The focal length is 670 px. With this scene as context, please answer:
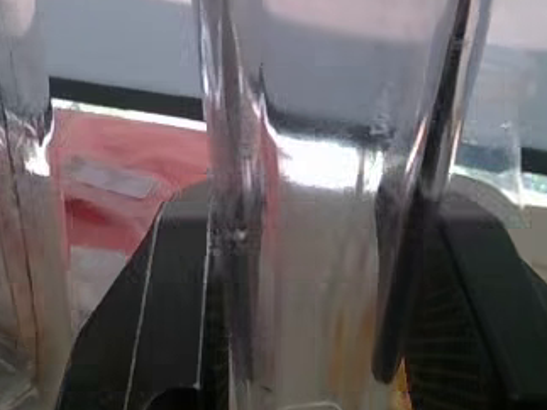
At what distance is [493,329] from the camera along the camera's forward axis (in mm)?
67

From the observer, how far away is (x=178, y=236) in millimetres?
74

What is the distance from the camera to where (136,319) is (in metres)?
0.066

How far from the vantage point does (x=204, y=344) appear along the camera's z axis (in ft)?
0.210

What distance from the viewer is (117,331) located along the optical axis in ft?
0.212

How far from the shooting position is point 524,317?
0.225ft

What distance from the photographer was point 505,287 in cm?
7.1

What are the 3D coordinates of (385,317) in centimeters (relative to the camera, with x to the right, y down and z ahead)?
(1.3, 1.4, 8.5)

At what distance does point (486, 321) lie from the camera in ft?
0.222

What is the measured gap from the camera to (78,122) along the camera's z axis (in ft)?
1.648

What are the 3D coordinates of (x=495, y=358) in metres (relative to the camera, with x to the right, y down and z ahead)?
(0.020, 0.014, 0.065)

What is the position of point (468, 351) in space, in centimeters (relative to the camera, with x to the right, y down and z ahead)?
(1.9, 1.4, 6.9)

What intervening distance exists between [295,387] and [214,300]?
1.07 inches
